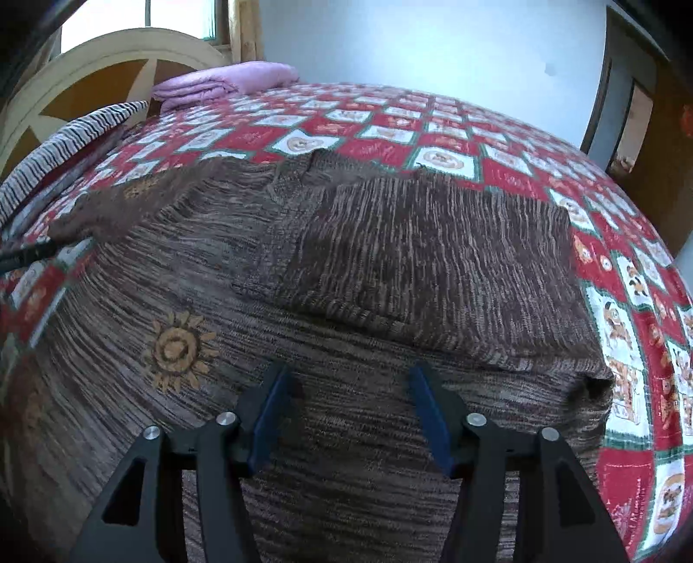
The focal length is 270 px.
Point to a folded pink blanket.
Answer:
[225,82]

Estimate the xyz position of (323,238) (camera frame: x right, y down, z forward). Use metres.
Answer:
(-0.016, -0.038, 0.167)

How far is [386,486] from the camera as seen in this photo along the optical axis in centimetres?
8.4

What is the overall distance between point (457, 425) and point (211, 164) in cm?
33.6

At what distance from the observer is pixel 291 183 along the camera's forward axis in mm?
223

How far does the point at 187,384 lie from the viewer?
10.9 cm

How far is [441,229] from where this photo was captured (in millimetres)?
176

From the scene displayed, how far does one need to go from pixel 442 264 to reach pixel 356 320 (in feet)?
0.214

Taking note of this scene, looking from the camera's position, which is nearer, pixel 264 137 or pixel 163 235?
pixel 163 235

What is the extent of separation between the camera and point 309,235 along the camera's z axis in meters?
0.171

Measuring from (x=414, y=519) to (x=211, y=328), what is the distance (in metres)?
0.133

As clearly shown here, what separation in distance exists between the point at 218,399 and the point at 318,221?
0.425 ft

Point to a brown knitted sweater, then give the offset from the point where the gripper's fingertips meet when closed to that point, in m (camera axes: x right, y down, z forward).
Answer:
(347,433), offset (-0.002, 0.019, -0.031)

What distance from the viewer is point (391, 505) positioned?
79 mm

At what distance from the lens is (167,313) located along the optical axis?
134 mm

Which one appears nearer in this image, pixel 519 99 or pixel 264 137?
pixel 264 137

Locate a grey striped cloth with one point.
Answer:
[65, 143]

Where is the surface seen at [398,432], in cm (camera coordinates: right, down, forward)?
(2.0, 5.5, 9.8)

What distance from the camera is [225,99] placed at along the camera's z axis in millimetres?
665

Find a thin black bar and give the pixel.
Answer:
(30,254)
